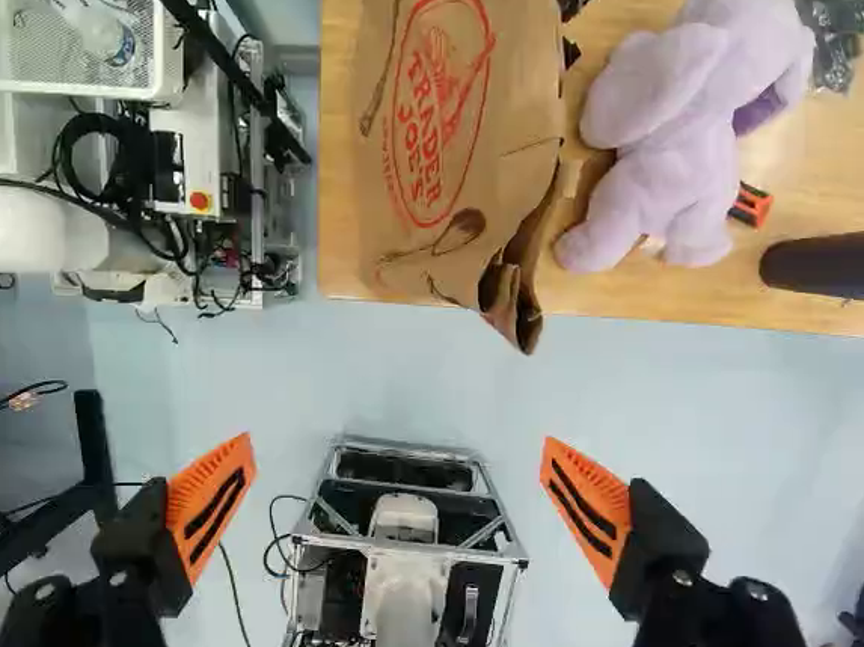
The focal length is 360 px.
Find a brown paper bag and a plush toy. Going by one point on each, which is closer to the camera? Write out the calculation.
Brown paper bag: pixel (459, 70), depth: about 29.0 cm
Plush toy: pixel (679, 92), depth: about 34.7 cm
Compare the depths: 29.0 < 34.7
Closer: brown paper bag
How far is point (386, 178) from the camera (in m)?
0.43
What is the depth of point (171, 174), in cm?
68.4
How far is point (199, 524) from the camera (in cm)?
13.2
